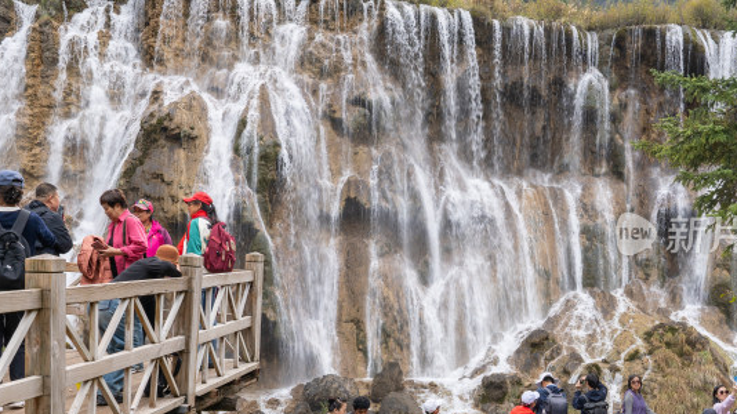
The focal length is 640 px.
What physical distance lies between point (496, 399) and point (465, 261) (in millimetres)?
6673

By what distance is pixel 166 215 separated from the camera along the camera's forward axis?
19.2 m

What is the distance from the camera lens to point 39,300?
4.00 metres

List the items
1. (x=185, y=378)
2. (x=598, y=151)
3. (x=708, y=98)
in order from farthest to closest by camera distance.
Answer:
1. (x=598, y=151)
2. (x=708, y=98)
3. (x=185, y=378)

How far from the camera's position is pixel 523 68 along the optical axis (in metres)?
26.4

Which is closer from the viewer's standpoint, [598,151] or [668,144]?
[668,144]

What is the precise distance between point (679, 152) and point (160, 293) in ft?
32.8

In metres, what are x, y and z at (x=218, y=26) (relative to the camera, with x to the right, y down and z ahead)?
(-5.39, -6.47, 23.32)

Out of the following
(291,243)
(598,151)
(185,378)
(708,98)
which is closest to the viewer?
(185,378)

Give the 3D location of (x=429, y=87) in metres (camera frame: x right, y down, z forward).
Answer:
(2.42, -4.69, 25.40)

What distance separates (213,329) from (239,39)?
1853cm

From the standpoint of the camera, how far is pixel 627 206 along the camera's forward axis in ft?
84.6

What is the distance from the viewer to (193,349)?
6.01 m

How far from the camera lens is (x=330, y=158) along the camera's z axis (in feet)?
72.8

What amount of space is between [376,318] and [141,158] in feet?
29.2

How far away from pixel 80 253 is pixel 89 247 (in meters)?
0.15

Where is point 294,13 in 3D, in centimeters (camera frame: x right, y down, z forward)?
(-275, -720, 2411)

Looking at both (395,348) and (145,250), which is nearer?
(145,250)

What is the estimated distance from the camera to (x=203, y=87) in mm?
22296

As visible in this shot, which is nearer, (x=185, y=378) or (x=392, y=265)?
(x=185, y=378)

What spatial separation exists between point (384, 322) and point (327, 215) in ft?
13.1

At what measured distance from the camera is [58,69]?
859 inches

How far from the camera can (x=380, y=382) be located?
672 inches
